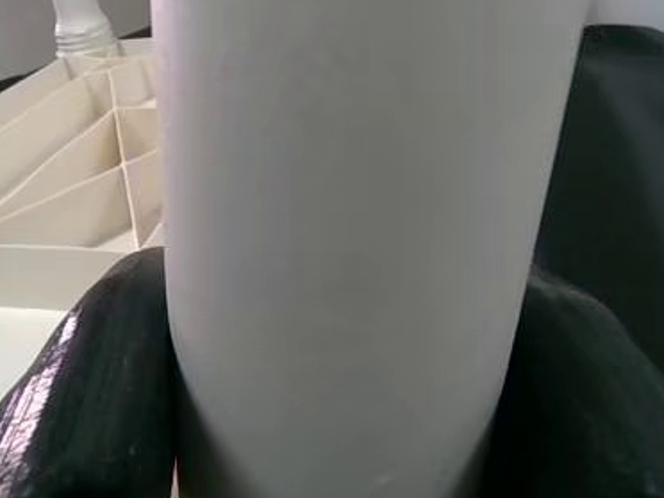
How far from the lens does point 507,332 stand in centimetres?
6.8

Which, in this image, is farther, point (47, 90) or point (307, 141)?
point (47, 90)

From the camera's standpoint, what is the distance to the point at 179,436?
72mm

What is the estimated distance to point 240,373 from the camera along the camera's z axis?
6.2cm

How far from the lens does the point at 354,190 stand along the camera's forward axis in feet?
0.181

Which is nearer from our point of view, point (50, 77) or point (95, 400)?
point (95, 400)

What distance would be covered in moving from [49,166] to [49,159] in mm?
37

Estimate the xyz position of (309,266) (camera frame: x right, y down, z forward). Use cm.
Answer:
(-0.2, 0.1, 5.7)

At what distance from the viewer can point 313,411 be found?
0.062 m

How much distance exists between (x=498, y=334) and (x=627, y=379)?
0.037 ft

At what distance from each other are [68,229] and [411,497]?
13.12 inches

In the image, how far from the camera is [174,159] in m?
0.061

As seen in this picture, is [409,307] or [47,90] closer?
[409,307]

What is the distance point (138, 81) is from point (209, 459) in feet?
1.567

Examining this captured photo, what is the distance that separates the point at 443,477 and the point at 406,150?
32 mm

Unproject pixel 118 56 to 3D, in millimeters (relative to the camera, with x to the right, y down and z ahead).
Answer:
(-171, -155, 558)

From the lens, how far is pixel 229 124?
0.056 metres

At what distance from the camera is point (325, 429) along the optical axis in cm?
6.3

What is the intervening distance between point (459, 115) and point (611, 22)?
55.0 cm

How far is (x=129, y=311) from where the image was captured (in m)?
0.068

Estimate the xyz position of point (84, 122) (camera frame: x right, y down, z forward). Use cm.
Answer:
(-17.0, -8.7, 47.7)
